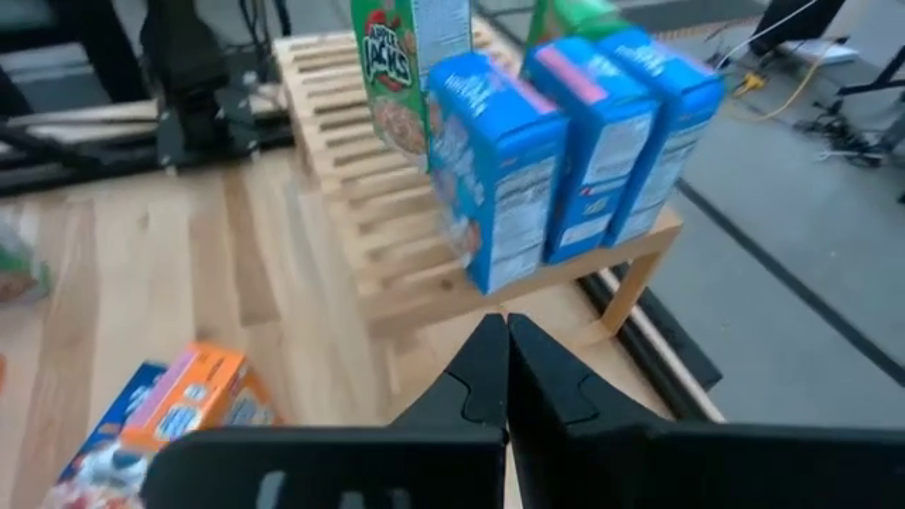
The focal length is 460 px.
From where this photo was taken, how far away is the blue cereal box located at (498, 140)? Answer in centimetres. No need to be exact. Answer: 21 centimetres
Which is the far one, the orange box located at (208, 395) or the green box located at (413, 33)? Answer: the orange box
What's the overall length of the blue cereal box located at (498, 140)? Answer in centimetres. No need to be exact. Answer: 13 centimetres
